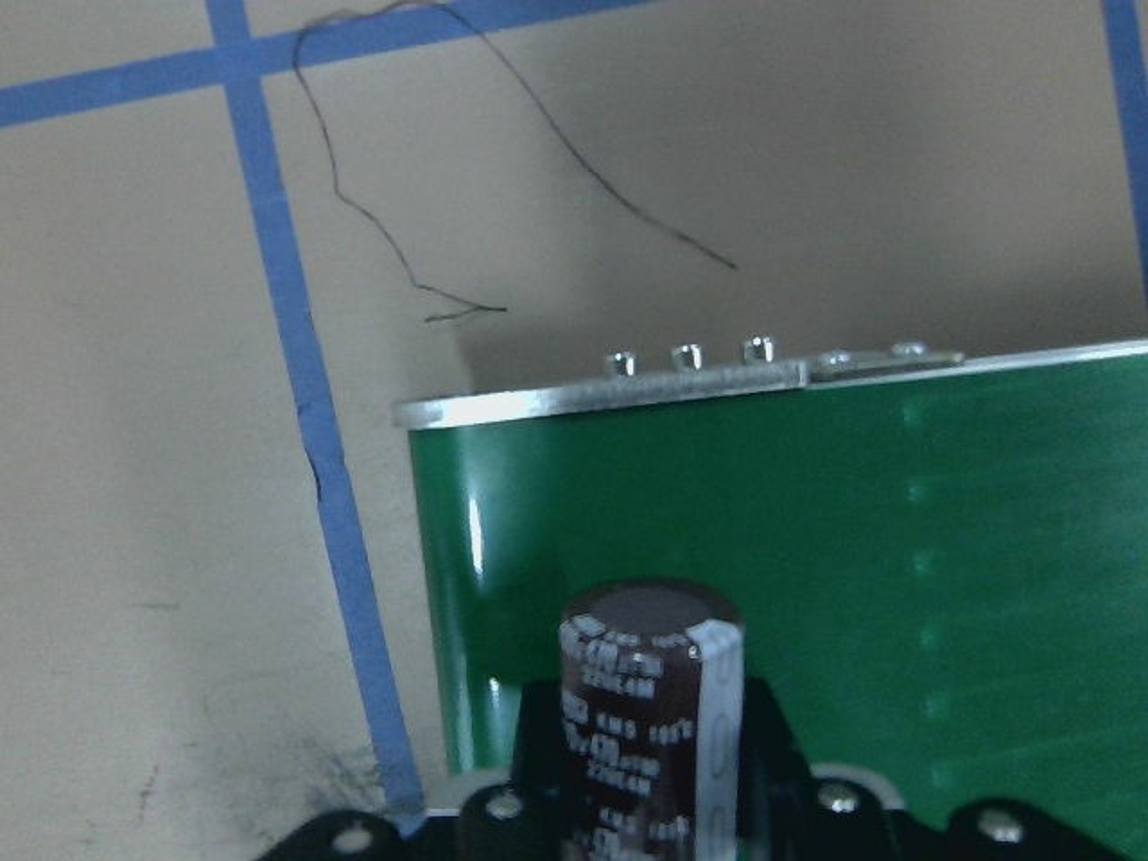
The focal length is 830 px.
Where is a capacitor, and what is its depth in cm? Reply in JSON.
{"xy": [652, 646], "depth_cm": 13.2}
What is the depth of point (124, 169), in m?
0.222
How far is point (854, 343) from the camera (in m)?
0.236
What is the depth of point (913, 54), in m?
0.232
